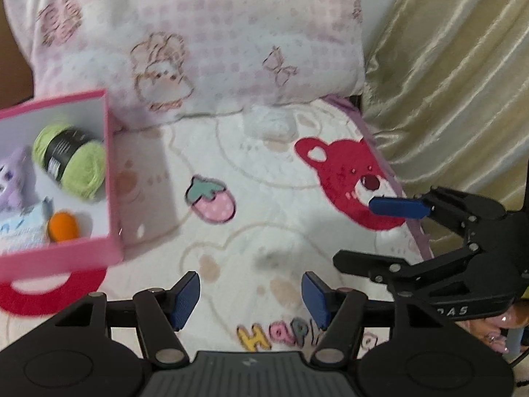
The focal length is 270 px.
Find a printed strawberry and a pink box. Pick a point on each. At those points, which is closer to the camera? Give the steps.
Printed strawberry: pixel (209, 198), depth: about 39.0 cm
Pink box: pixel (99, 227), depth: about 32.8 cm
Comparison: 32.8 < 39.0
Closer: pink box
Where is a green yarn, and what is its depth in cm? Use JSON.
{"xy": [83, 176], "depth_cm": 29.3}
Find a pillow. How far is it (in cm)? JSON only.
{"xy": [170, 54], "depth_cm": 35.3}
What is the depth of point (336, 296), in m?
0.11
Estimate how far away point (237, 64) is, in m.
0.41
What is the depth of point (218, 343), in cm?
30.5
